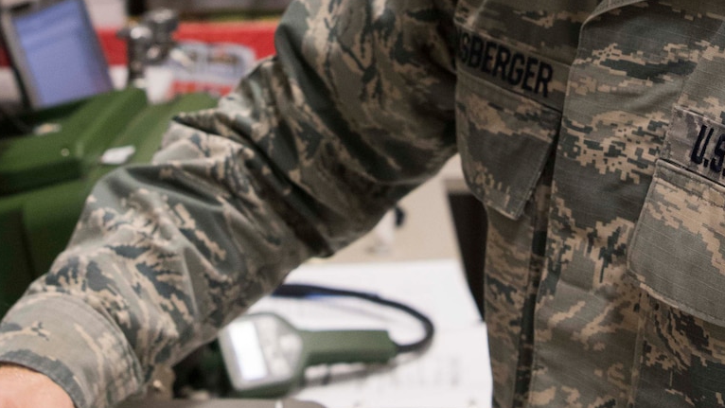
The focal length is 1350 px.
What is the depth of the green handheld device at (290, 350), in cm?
132.4
